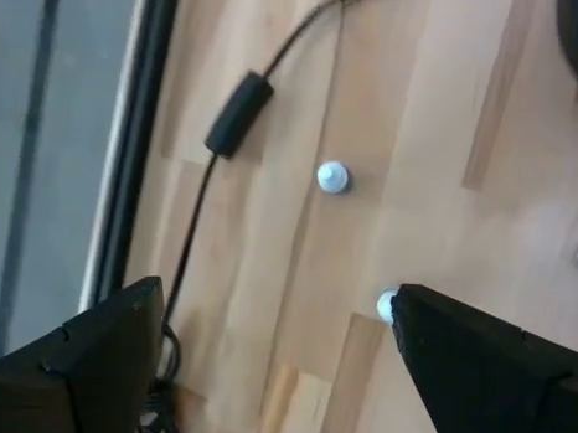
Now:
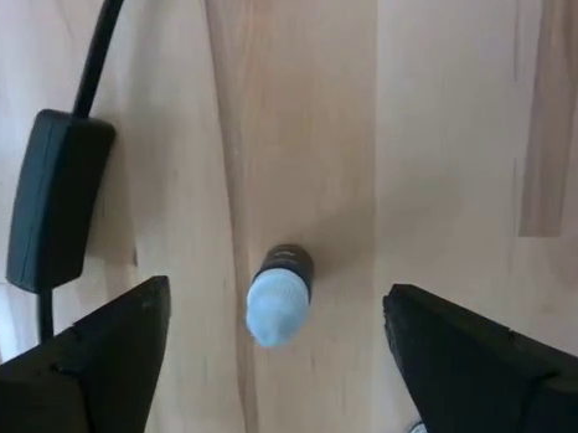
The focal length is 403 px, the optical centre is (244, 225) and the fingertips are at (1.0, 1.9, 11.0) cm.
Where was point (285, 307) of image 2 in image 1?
[337, 179]
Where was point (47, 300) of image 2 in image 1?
[213, 164]
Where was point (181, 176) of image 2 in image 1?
[298, 122]
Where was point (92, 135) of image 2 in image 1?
[265, 90]
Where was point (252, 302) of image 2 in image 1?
[321, 171]
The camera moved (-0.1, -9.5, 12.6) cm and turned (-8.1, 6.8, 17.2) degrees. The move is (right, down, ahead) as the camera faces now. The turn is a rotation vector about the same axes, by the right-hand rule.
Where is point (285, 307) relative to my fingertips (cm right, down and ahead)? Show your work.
Same point in image 1: (337, 179)
Lens distortion: small
Without the rotation = (337, 179) rotated by (8.1, -6.8, -17.2) degrees = (264, 103)
Disparity in y = 103 - 307 = -204 px
Pixels from centre = 103 - 225 = -122 px
Depth = (focal length · move down - pixels from centre · move ahead) / disparity = (403 · (-9.5) - (-122) · 12.6) / (-204) = (-3828.5 - (-1537.2)) / (-204) = -2291.3 / (-204) = 11.2 cm
Right of the camera = (x - centre x) · depth / focal length = (285 - 244) · 11.2 / 403 = 1.1 cm
Down from the camera = (y - centre y) · depth / focal length = (307 - 225) · 11.2 / 403 = 2.3 cm
Offset = (right, down, depth) - fingertips = (1.1, 2.3, 11.2) - (1.0, 1.9, 11.0) = (0.1, 0.4, 0.2) cm
Between the fingers? yes
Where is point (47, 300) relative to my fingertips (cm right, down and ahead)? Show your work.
Same point in image 1: (213, 164)
Lens distortion: small
Without the rotation = (213, 164) rotated by (8.1, -6.8, -17.2) degrees = (137, 123)
Disparity in y = 123 - 300 = -177 px
Pixels from centre = 123 - 225 = -102 px
Depth = (focal length · move down - pixels from centre · move ahead) / disparity = (403 · (-9.5) - (-102) · 12.6) / (-177) = (-3828.5 - (-1285.2)) / (-177) = -2543.3 / (-177) = 14.4 cm
Right of the camera = (x - centre x) · depth / focal length = (47 - 244) · 14.4 / 403 = -7.0 cm
Down from the camera = (y - centre y) · depth / focal length = (300 - 225) · 14.4 / 403 = 2.7 cm
Offset = (right, down, depth) - fingertips = (-7.0, 2.7, 14.4) - (1.0, 1.9, 11.0) = (-8.0, 0.8, 3.4) cm
Between the fingers? no
